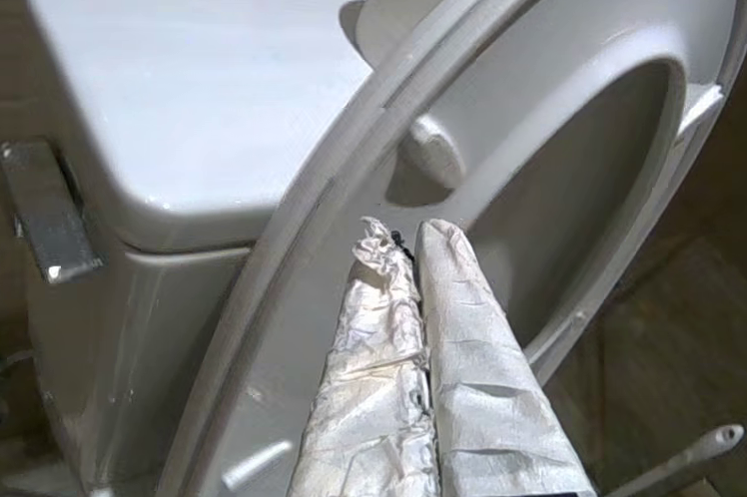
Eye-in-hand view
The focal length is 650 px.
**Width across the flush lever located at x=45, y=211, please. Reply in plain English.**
It measures about 2.7 centimetres.

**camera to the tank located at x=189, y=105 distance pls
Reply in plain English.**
Depth: 29.9 centimetres.

